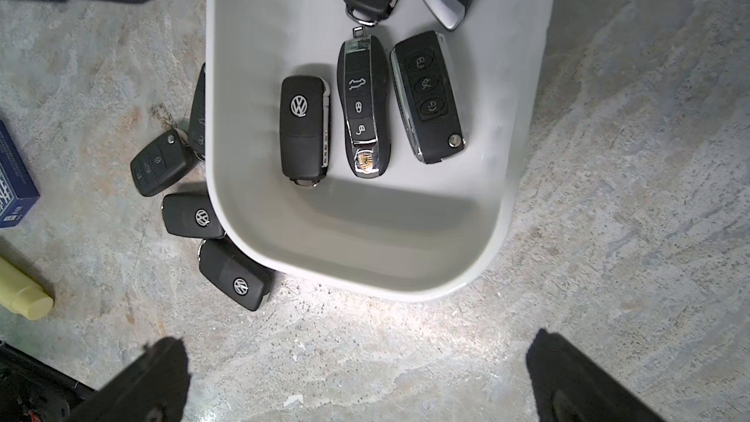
1. Need the closer of the black car key near (418, 58) and the white storage box to the camera.
The black car key.
2. Let's figure out how wide the black car key near (418, 58) is.
About 3.1 centimetres.
